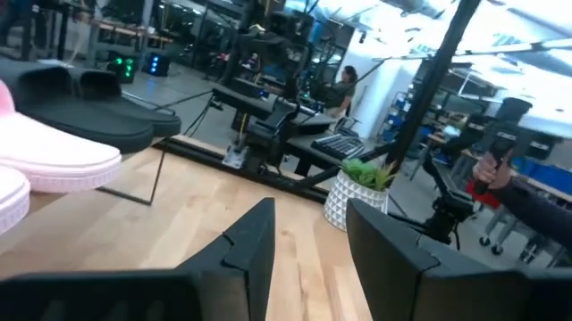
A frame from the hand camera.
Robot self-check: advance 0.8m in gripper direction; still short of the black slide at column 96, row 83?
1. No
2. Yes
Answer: 1. No
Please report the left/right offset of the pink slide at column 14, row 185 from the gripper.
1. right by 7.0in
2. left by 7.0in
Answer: 2. left by 7.0in
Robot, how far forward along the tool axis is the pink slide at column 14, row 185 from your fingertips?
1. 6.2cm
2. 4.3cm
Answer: 1. 6.2cm
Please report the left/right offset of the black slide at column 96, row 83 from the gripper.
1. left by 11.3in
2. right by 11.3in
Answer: 1. left by 11.3in
